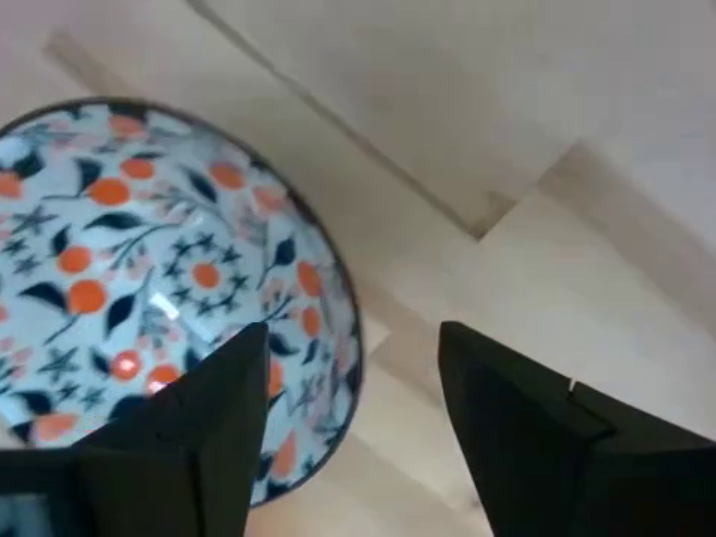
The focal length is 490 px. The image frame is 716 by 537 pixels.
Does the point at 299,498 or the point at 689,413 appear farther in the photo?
the point at 299,498

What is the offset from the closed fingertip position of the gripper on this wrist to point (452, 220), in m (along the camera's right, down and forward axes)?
(0.029, -0.034, 0.052)

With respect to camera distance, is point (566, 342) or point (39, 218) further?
point (566, 342)

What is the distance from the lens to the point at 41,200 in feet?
0.404

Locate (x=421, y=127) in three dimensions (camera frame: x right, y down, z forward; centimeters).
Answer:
(1.9, -4.4, 15.3)

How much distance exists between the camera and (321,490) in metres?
0.204

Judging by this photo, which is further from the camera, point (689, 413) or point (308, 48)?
point (689, 413)

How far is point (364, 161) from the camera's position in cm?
15.9

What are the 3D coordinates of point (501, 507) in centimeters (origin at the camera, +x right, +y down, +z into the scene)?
(2.4, 4.0, 8.3)

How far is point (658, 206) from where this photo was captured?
154 millimetres

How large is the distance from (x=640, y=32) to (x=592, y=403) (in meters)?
0.117

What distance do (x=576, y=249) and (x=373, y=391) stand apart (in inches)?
3.41

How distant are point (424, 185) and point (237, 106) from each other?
0.218 feet

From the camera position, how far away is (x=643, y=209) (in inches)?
6.07

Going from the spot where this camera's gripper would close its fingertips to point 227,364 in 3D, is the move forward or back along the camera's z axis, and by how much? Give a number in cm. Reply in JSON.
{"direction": "back", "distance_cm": 2.9}

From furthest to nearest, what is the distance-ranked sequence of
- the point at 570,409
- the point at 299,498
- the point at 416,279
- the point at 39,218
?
the point at 299,498, the point at 416,279, the point at 39,218, the point at 570,409

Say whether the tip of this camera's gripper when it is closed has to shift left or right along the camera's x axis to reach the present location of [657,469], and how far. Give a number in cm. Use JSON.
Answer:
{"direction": "right", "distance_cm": 2.9}

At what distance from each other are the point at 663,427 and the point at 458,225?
0.334ft

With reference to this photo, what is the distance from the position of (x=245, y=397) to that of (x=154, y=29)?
13.2cm

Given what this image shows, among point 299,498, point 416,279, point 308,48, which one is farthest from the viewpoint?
point 299,498

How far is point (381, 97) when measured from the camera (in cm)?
15.2

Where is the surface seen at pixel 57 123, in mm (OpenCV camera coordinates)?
(-71, -34, 109)

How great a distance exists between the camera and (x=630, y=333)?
16.7cm

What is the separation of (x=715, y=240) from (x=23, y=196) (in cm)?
20.0

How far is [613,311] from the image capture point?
0.543 feet

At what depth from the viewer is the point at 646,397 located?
174 mm

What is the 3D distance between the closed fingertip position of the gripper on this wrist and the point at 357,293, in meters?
0.065
